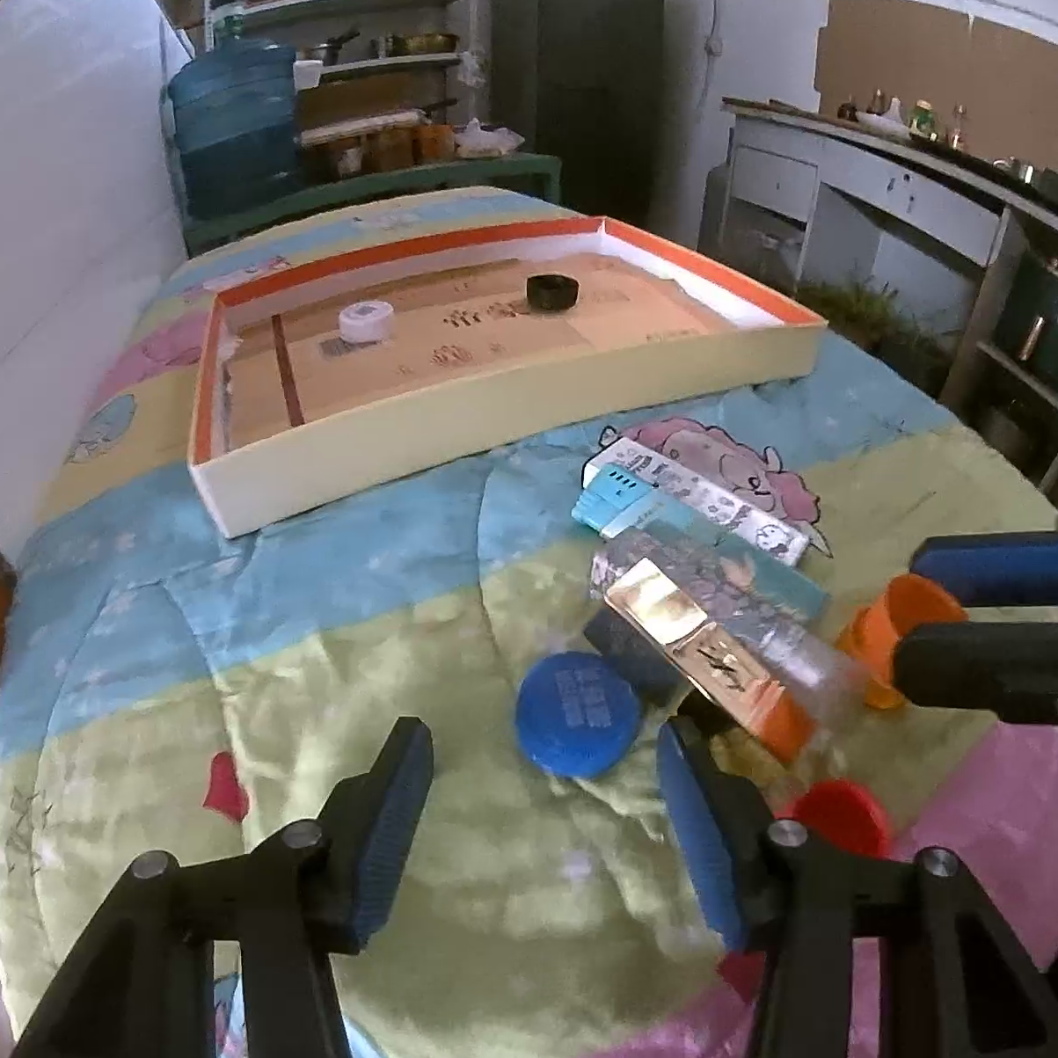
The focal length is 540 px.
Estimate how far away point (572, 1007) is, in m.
0.09
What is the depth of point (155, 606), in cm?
14.9
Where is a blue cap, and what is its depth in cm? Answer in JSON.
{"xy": [575, 714], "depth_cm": 12.1}
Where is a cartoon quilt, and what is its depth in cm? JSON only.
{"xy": [193, 687], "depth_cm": 13.1}
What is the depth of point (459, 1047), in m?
0.08
